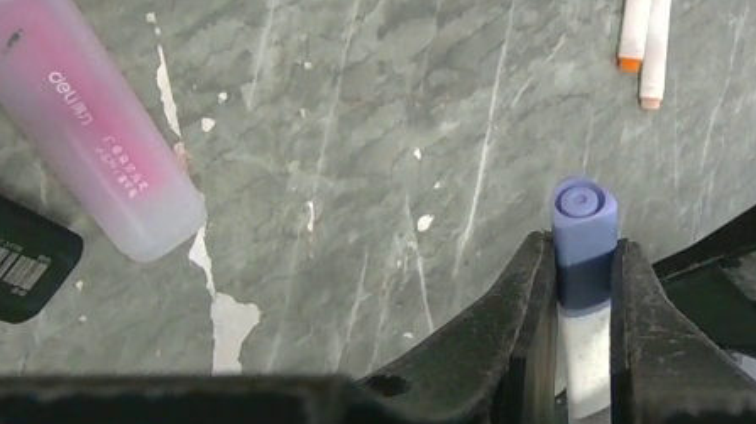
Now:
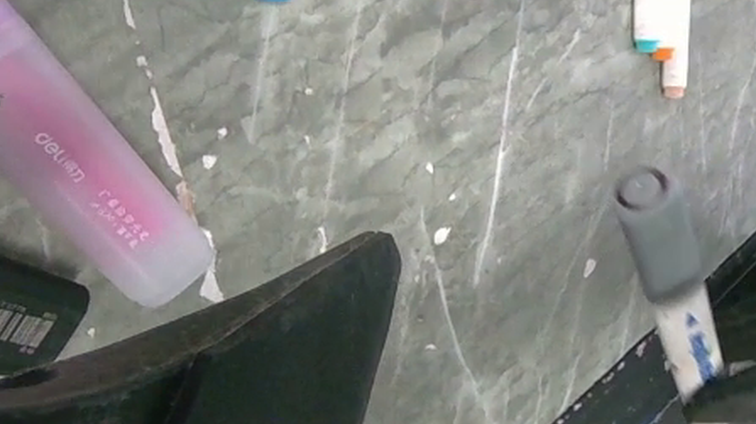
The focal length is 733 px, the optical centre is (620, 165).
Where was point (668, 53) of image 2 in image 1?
[639, 63]
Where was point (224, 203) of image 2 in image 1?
[218, 167]
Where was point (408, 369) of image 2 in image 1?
[384, 356]
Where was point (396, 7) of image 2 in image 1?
out of view
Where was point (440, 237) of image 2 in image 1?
[423, 224]
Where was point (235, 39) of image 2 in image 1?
[242, 6]
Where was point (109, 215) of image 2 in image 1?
[111, 162]
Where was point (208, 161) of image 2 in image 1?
[207, 124]
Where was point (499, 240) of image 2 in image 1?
[479, 233]
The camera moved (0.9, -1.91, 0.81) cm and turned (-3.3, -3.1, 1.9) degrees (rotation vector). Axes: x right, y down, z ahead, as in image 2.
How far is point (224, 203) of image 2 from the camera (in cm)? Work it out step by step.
Match in image 1: (218, 167)
Lens distortion: small
With the camera's turn undone = (218, 167) rotated by (3.3, 3.1, -1.9) degrees = (267, 138)
Shift in y = 138 - 203 = -65 px
Pixels from centre = 138 - 165 = -27 px
Depth = (focal length × move down - pixels from centre × move ahead) / shift = (733 × (-1.91) - (-27) × 0.81) / (-65) = (-1400.03 - (-21.87)) / (-65) = -1378.16 / (-65) = 21.2 cm
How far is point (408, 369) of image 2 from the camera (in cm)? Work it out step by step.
Match in image 1: (384, 356)
Lens distortion: small
With the camera's turn undone = (384, 356) rotated by (3.3, 3.1, -1.9) degrees = (435, 316)
Shift in y = 316 - 369 = -53 px
Pixels from centre = 316 - 165 = 151 px
Depth = (focal length × move down - pixels from centre × move ahead) / shift = (733 × (-1.91) - 151 × 0.81) / (-53) = (-1400.03 - 122.31) / (-53) = -1522.34 / (-53) = 28.7 cm
